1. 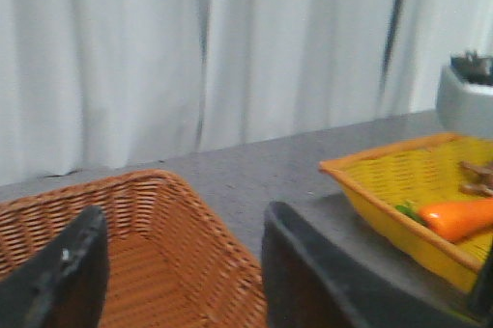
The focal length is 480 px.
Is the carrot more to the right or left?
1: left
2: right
2: right
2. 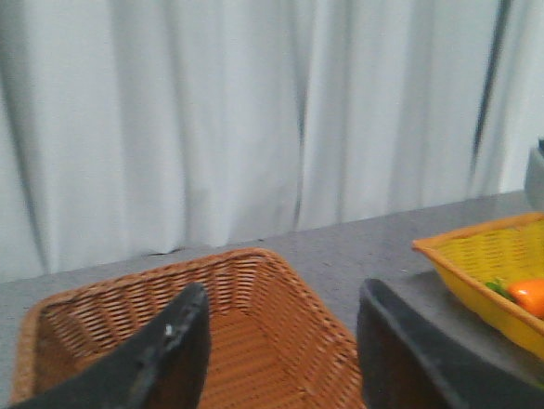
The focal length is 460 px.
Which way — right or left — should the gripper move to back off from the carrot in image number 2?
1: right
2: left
2: left
